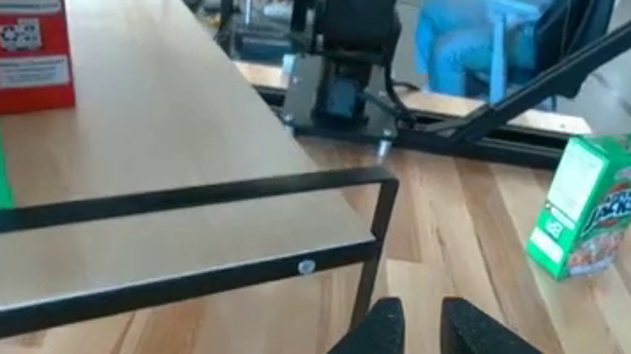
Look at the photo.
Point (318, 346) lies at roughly 0.379 m from the camera.
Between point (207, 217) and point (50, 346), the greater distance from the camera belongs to point (50, 346).
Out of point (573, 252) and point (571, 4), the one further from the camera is point (571, 4).
